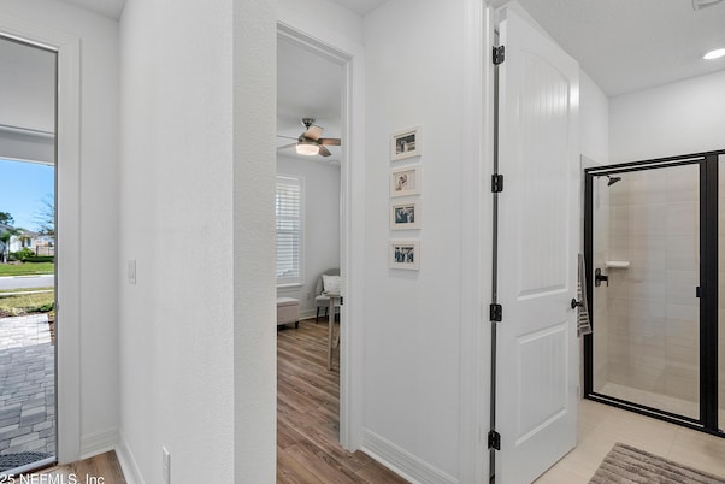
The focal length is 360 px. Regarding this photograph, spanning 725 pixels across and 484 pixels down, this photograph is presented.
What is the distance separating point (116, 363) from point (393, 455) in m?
1.79

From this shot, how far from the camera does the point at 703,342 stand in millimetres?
2604

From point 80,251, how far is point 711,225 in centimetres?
418

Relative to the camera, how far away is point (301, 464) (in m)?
2.06

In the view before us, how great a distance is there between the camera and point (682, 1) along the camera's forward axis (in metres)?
2.11

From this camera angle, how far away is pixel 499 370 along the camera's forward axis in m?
1.71

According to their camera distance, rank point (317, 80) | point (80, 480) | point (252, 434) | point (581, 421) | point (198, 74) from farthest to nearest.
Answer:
1. point (317, 80)
2. point (581, 421)
3. point (80, 480)
4. point (198, 74)
5. point (252, 434)

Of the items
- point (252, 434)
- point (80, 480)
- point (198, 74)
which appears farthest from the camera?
point (80, 480)

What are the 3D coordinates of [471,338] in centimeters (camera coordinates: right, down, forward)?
(51, 46, 169)

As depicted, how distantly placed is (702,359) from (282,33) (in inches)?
140

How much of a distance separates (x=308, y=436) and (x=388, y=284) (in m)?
1.19

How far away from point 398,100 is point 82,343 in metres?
2.34

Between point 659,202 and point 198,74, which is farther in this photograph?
point 659,202

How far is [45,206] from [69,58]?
0.90 metres

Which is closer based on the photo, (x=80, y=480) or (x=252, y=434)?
(x=252, y=434)

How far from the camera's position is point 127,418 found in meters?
2.00

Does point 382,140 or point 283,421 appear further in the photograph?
point 283,421

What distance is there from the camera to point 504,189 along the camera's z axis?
171cm

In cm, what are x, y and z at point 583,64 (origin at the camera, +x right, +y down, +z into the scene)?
(173, -139, 285)

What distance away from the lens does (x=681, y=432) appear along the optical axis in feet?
8.16

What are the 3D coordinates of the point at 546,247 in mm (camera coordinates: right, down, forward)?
(986, 30, 1941)

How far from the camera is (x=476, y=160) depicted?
1685 millimetres

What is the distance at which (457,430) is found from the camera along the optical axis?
1736mm
